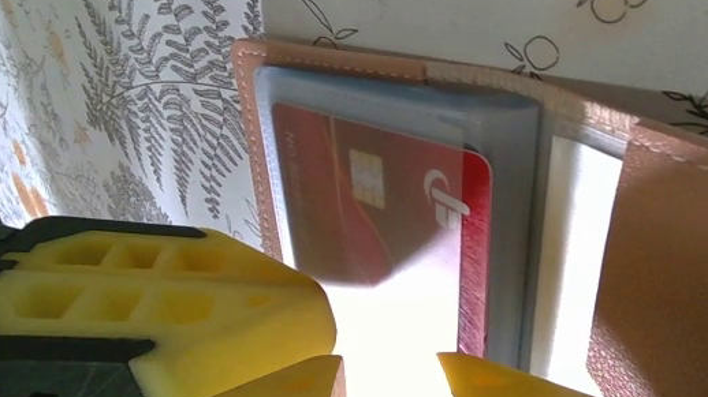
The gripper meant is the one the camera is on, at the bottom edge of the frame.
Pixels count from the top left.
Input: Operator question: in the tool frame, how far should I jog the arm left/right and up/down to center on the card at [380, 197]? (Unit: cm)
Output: left: 0.2 centimetres, then up: 2.3 centimetres
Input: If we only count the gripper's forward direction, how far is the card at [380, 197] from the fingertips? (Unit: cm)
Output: ~2.5 centimetres
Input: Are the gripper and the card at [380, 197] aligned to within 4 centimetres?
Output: yes
